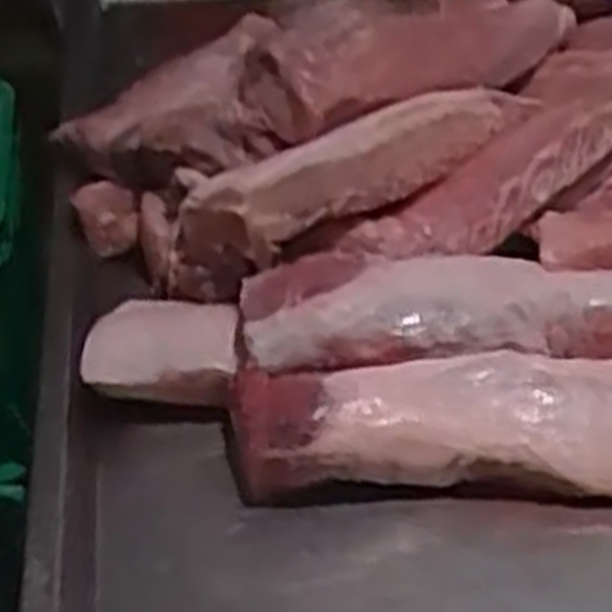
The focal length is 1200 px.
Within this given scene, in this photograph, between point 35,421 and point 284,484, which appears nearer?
point 284,484

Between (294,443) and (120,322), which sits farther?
(120,322)

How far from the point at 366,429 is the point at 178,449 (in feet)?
0.601

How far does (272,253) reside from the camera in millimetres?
1052

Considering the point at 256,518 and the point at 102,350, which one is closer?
the point at 256,518

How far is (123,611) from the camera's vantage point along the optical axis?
0.883 meters

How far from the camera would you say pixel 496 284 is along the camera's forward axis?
1.047 metres

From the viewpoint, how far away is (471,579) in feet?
2.973

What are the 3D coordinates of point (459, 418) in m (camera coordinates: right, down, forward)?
(0.124, 0.091, 0.969)

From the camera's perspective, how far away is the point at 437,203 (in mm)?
1126

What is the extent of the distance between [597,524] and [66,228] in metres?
0.724

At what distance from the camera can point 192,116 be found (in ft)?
4.146

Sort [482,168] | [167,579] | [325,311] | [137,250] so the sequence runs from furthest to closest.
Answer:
[137,250] → [482,168] → [325,311] → [167,579]

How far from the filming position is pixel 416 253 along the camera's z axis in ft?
3.708

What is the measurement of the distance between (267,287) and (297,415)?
0.415 ft

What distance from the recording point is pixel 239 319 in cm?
102.9

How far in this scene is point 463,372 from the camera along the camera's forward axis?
3.267 ft

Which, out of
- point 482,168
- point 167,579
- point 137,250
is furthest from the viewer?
point 137,250

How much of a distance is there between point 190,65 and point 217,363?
72.6 centimetres

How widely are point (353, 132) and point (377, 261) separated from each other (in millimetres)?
142

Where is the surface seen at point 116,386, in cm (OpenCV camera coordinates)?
(-16.5, 7.1, 106.5)

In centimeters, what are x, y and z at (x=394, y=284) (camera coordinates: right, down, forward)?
(7.6, -1.8, 103.4)

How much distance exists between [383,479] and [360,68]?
0.432 m
